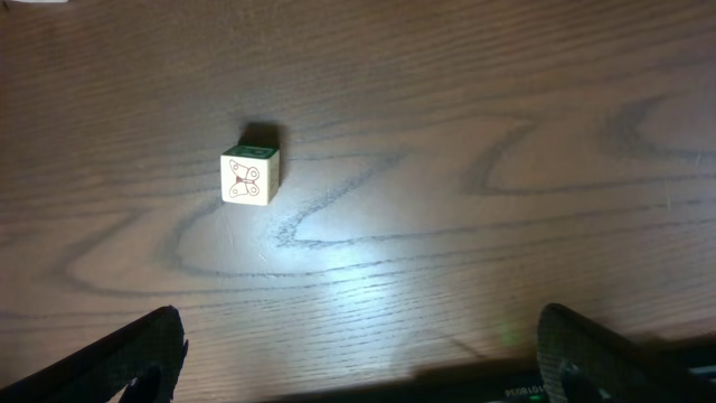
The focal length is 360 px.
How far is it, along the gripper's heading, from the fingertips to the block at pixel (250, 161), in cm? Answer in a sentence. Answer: Ignoring sideways offset, the block at pixel (250, 161) is ahead of the fingertips along the approach axis by 13.6 centimetres.
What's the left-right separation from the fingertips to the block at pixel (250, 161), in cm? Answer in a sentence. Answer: The lateral shift required before the jaws line up with the block at pixel (250, 161) is 6.4 centimetres left.
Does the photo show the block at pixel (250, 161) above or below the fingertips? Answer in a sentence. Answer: In the photo, the block at pixel (250, 161) is above the fingertips.
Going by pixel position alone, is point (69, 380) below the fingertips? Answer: Yes.
